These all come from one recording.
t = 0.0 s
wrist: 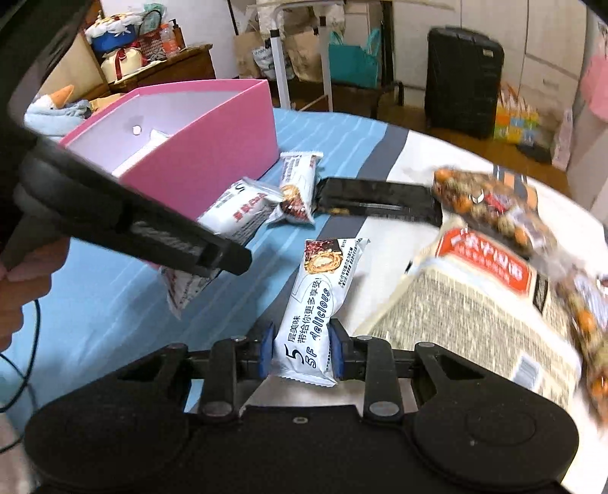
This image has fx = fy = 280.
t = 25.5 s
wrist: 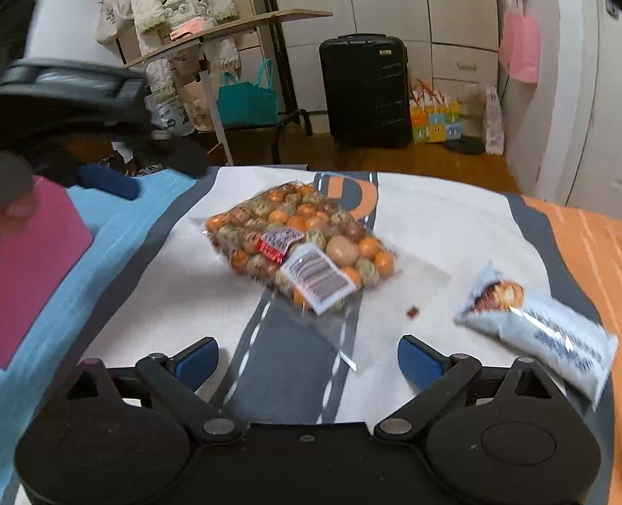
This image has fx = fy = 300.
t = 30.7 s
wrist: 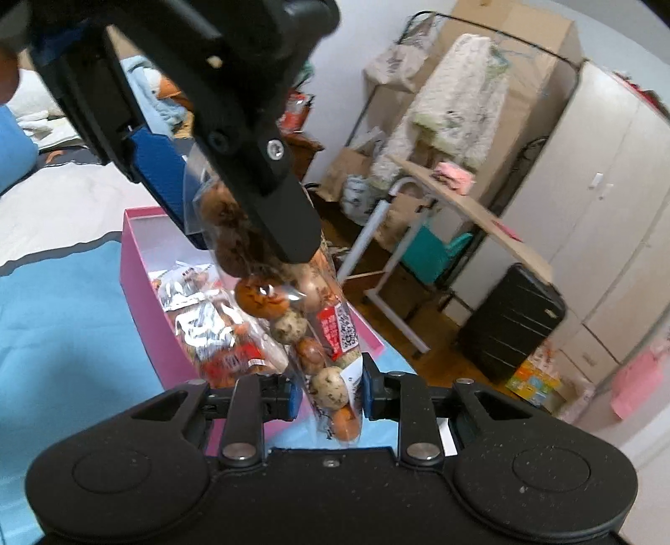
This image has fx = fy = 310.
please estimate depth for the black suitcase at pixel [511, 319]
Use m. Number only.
1.262
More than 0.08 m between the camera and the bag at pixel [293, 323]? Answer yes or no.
Yes.
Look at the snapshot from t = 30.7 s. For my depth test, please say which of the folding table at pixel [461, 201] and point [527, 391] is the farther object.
point [527, 391]
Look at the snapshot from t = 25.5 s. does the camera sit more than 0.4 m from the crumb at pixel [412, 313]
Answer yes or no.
No.
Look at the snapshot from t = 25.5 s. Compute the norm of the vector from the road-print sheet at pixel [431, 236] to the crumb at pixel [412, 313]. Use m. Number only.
0.077
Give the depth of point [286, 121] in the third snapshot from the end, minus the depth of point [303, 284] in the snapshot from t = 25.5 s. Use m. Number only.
0.240
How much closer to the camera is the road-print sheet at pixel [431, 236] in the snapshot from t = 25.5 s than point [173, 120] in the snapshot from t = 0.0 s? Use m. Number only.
0.171
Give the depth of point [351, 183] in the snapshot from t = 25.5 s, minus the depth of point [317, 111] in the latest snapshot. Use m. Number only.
-1.209
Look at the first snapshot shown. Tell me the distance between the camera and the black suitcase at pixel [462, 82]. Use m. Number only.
0.947
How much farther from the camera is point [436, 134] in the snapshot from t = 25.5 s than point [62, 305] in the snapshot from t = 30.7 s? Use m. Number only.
1.008
